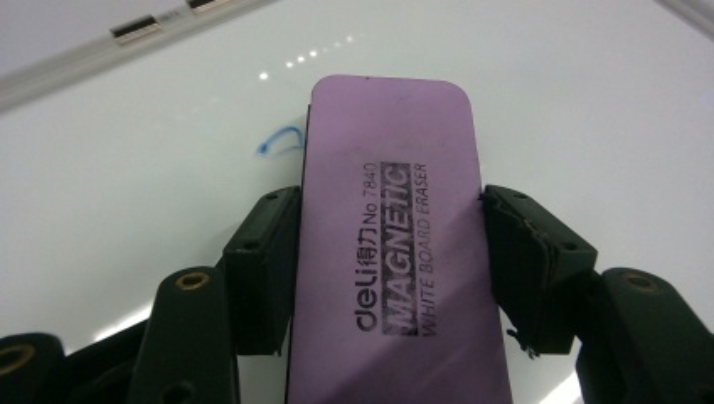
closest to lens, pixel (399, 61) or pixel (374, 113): Pixel (374, 113)
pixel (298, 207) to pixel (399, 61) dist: 0.099 m
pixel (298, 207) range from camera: 0.088 m
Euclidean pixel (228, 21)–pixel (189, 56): 0.025 m
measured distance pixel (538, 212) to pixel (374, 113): 0.047 m
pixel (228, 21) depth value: 0.160 m
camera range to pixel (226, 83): 0.147 m
